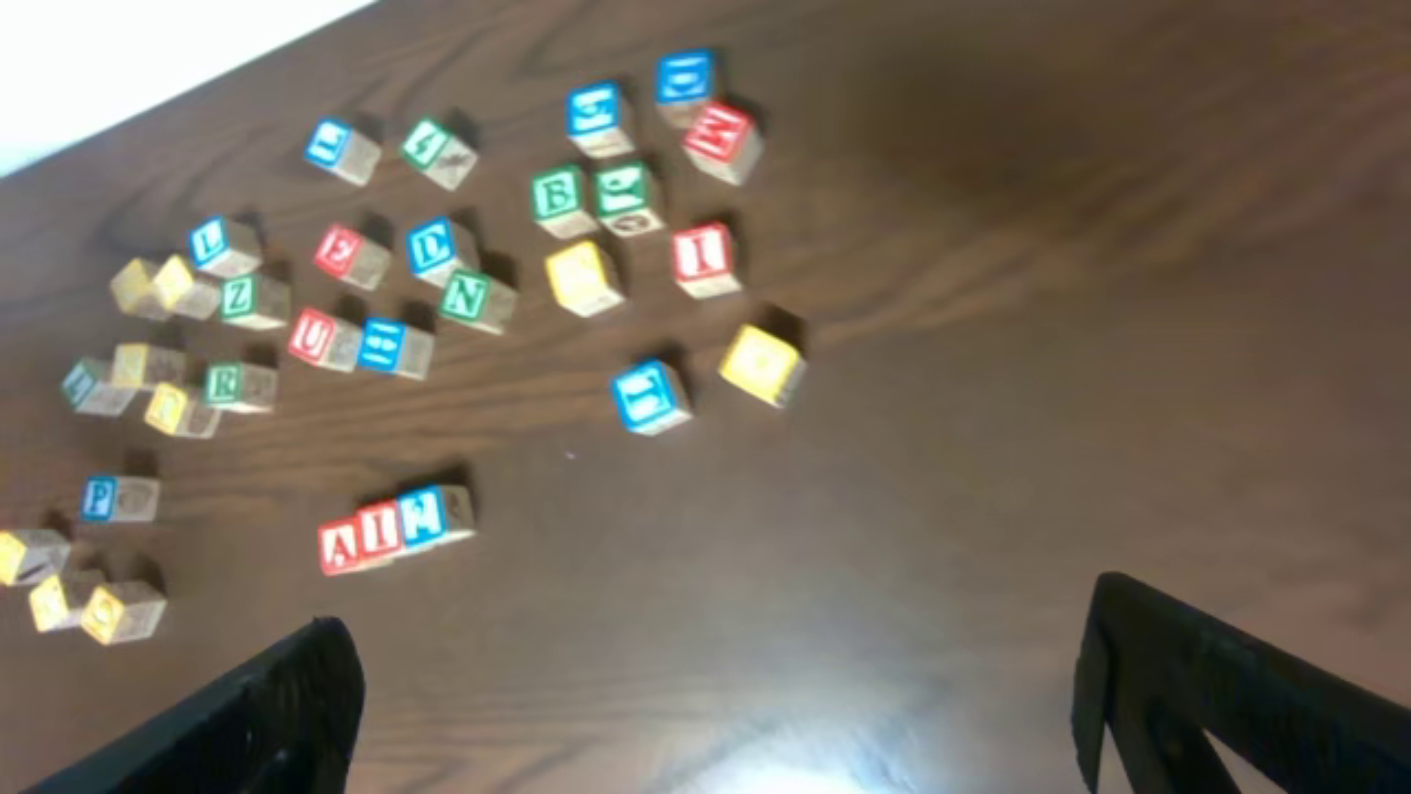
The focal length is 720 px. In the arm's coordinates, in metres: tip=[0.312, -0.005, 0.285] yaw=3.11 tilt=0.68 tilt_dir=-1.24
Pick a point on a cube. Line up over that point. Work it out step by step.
Cube: pixel (722, 142)
Going straight down, the gripper lands at: (857, 572)
Gap right in the image ≈ -0.063 m
Gap up in the image ≈ 0.233 m
Image right, in the arm's axes = (cos(yaw), sin(yaw)) = (cos(3.11), sin(3.11)) = (-1.000, 0.032)
Image up, in the arm's axes = (-sin(yaw), cos(yaw)) = (-0.032, -1.000)
Move = gap right * image right + gap up * image up = -0.063 * (-1.000, 0.032) + 0.233 * (-0.032, -1.000) = (0.056, -0.235) m
New position = tip + move = (0.312, -0.005) + (0.056, -0.235) = (0.368, -0.240) m
Distance to move = sqrt(0.056^2 + (-0.235)^2) = 0.242 m
Lined up before moving (within 0.02 m)? 0.242 >= 0.02, so no
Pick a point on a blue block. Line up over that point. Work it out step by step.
Blue block: pixel (688, 67)
Going straight down, the gripper lands at: (857, 572)
Gap right in the image ≈ -0.083 m
Gap up in the image ≈ 0.283 m
Image right, in the arm's axes = (cos(yaw), sin(yaw)) = (cos(3.11), sin(3.11)) = (-1.000, 0.032)
Image up, in the arm's axes = (-sin(yaw), cos(yaw)) = (-0.032, -1.000)
Move = gap right * image right + gap up * image up = -0.083 * (-1.000, 0.032) + 0.283 * (-0.032, -1.000) = (0.074, -0.286) m
New position = tip + move = (0.312, -0.005) + (0.074, -0.286) = (0.386, -0.291) m
Distance to move = sqrt(0.074^2 + (-0.286)^2) = 0.295 m
Lined up before moving (within 0.02 m)? 0.295 >= 0.02, so no
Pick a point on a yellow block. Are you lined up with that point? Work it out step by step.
Yellow block: pixel (761, 362)
Going straight down, the gripper lands at: (857, 572)
Gap right in the image ≈ -0.043 m
Gap up in the image ≈ 0.107 m
Image right, in the arm's axes = (cos(yaw), sin(yaw)) = (cos(3.11), sin(3.11)) = (-1.000, 0.032)
Image up, in the arm's axes = (-sin(yaw), cos(yaw)) = (-0.032, -1.000)
Move = gap right * image right + gap up * image up = -0.043 * (-1.000, 0.032) + 0.107 * (-0.032, -1.000) = (0.040, -0.108) m
New position = tip + move = (0.312, -0.005) + (0.040, -0.108) = (0.352, -0.113) m
Distance to move = sqrt(0.040^2 + (-0.108)^2) = 0.115 m
Lined up (within 0.02 m)? 0.115 >= 0.02, so no
